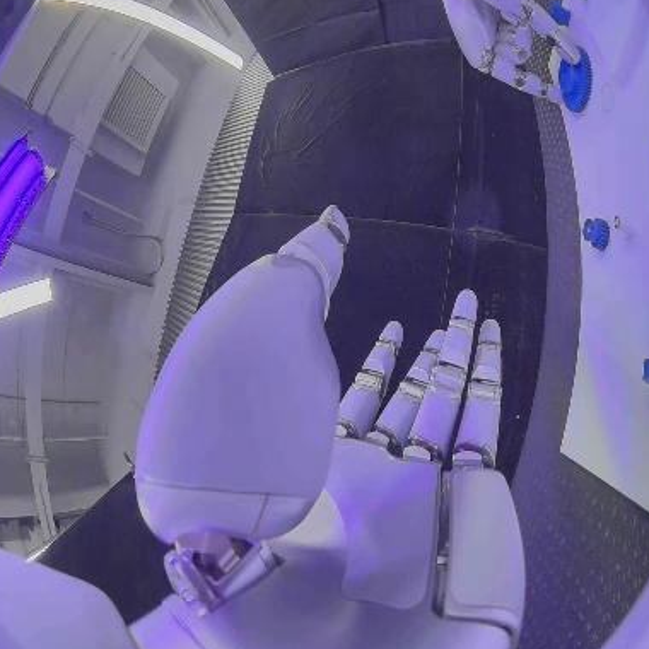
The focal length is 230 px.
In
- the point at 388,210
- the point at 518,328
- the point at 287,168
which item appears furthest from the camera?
the point at 287,168

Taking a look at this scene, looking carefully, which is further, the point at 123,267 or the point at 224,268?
the point at 123,267

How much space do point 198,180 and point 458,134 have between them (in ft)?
4.784

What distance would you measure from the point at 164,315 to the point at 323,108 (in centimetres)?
139.7

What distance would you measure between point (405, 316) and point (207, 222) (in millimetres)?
1101

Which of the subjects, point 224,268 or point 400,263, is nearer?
point 400,263

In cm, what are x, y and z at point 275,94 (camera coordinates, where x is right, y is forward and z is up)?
(-25.9, 99.2, 99.2)

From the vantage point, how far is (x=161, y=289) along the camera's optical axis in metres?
1.374

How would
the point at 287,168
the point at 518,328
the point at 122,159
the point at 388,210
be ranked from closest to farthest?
the point at 518,328, the point at 388,210, the point at 287,168, the point at 122,159

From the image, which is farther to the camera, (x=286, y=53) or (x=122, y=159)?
(x=122, y=159)

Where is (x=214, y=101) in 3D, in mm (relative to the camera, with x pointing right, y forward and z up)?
(-812, 1277, 1310)

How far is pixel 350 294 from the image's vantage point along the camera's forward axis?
0.706 meters

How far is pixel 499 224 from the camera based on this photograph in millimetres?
527

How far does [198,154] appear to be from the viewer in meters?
1.283

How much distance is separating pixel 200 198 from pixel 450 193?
4.325 feet

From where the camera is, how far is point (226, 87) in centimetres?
124.3

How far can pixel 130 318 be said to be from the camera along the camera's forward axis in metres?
1.340

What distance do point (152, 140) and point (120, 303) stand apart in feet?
3.492

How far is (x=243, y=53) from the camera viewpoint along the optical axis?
46.67 inches

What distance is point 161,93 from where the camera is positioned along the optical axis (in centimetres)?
125.5

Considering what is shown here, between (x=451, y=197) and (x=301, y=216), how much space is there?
0.523 metres

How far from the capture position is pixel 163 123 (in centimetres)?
132.4

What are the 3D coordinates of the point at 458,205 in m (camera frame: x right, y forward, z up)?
(0.399, 0.584, 0.274)
